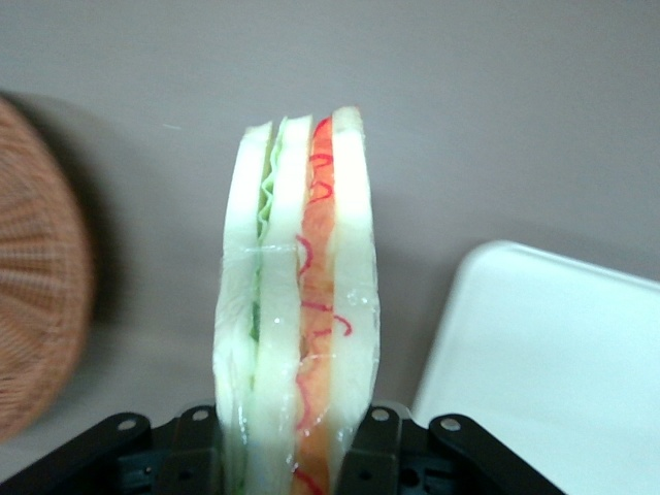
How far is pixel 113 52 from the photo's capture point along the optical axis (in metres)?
0.298

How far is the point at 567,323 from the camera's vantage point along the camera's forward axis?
30.7cm

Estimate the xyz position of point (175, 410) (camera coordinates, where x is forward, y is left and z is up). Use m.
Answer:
(0.338, 0.133, -0.134)

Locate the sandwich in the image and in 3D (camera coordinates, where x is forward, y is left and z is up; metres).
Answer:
[299,321], at (0.107, 0.009, -0.018)

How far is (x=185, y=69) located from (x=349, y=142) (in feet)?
0.717

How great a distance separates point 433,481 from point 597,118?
296 millimetres

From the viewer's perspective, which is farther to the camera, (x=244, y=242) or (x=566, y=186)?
(x=566, y=186)

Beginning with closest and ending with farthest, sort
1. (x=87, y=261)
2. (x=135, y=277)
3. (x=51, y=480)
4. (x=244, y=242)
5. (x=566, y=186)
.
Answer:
1. (x=51, y=480)
2. (x=244, y=242)
3. (x=87, y=261)
4. (x=566, y=186)
5. (x=135, y=277)

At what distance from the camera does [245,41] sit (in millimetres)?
294

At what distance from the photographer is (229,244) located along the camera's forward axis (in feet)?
0.397

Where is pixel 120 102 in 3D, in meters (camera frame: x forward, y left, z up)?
(0.303, 0.162, 0.115)

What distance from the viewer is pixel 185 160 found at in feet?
1.009

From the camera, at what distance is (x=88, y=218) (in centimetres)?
31.6

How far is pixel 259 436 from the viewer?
101mm

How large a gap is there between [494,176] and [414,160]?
0.202 feet

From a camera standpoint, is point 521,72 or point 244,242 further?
point 521,72

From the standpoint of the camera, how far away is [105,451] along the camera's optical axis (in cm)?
9.8

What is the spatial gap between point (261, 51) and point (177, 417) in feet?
0.873
